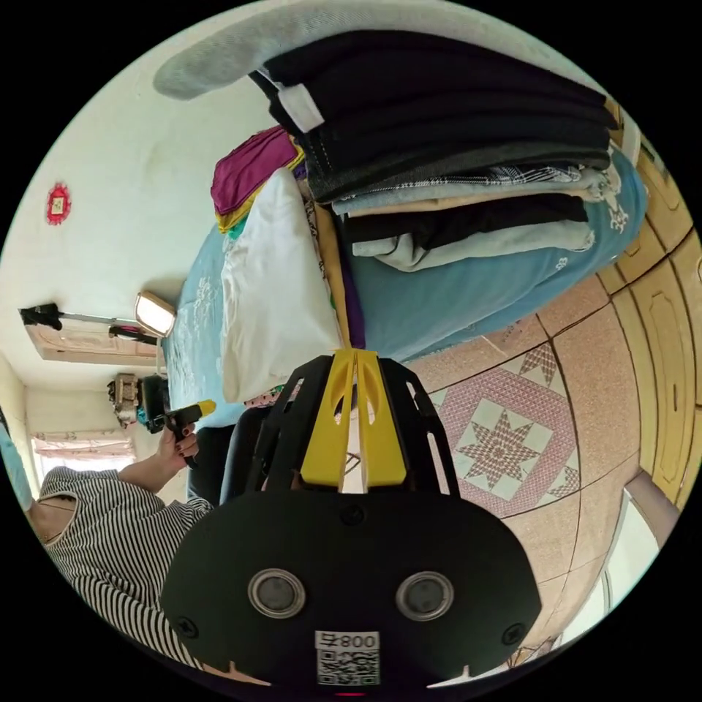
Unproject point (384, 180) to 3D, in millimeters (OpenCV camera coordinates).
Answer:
(26, -149, 135)

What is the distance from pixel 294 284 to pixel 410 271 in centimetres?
17.0

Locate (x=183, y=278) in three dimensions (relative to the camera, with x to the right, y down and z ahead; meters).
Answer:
(-1.212, -0.553, 1.095)

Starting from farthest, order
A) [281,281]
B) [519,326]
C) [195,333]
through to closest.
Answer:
[195,333], [519,326], [281,281]

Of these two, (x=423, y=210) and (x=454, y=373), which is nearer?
(x=423, y=210)

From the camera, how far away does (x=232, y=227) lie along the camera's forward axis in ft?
1.546

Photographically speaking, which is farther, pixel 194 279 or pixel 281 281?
pixel 194 279

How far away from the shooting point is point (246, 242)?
38.9cm

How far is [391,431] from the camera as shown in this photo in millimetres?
73

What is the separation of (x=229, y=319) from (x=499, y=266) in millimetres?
488

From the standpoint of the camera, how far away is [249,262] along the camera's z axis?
370 millimetres

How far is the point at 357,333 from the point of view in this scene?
1.011 feet

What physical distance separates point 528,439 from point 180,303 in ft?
6.941

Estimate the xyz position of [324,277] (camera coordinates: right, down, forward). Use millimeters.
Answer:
(-42, -114, 282)

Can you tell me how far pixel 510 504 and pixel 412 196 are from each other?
1.079 metres

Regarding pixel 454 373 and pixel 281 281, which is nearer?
pixel 281 281

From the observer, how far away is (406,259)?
24.5 centimetres

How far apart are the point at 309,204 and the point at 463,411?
2.734ft

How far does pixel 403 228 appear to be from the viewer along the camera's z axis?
20.2 cm

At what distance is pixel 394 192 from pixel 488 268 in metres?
0.158

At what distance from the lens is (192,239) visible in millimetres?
874

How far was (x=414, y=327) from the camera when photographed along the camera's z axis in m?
0.304

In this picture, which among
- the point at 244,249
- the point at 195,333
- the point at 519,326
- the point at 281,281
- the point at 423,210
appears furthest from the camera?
the point at 195,333
